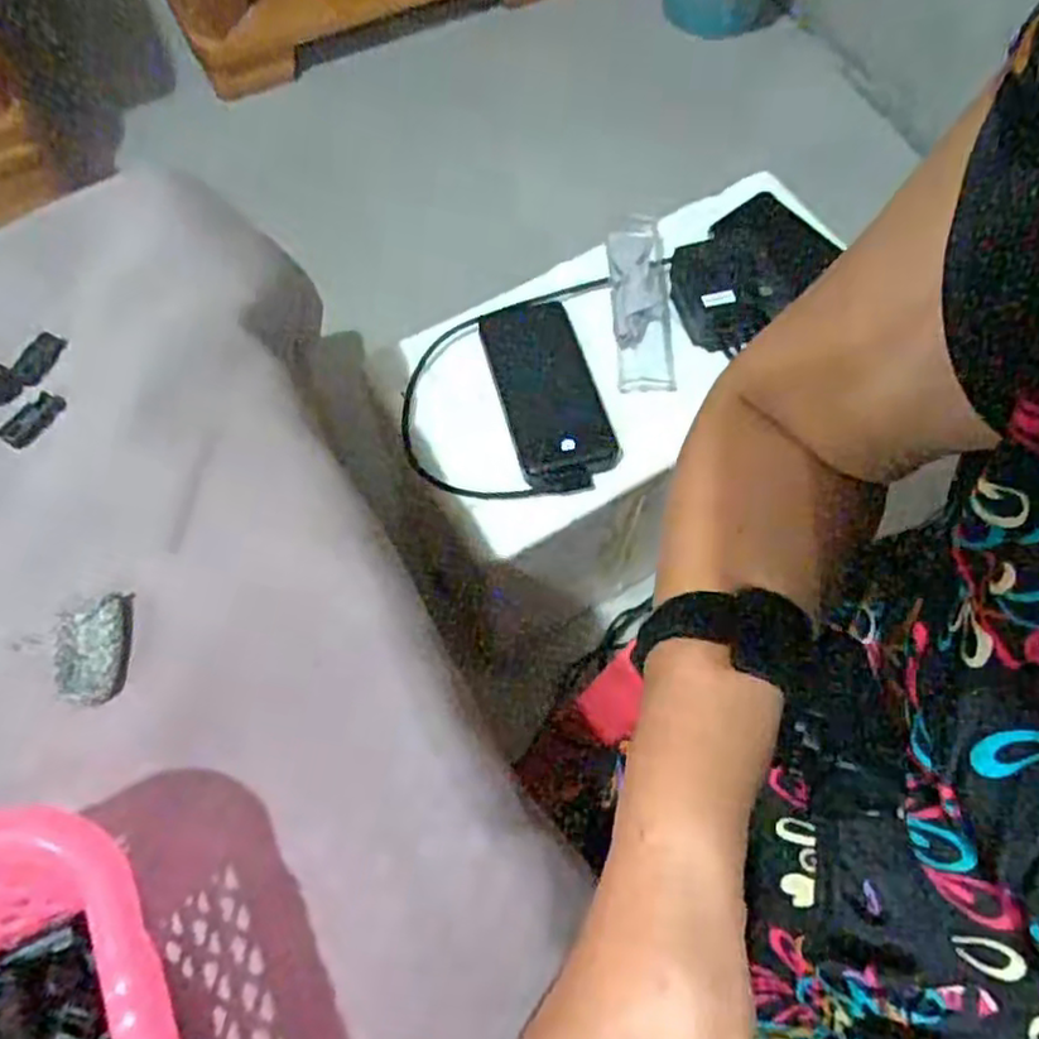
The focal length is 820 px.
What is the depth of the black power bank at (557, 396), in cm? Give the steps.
Endpoints: (518, 302), (580, 490)
True span ≈ 15.7 cm
Span in the image = √((580 − 518)² + (490 − 302)²) = 198 px
Distance from the camera = focal length × true span ÷ span in the image = 820 × 15.7 ÷ 198 = 65.0 cm
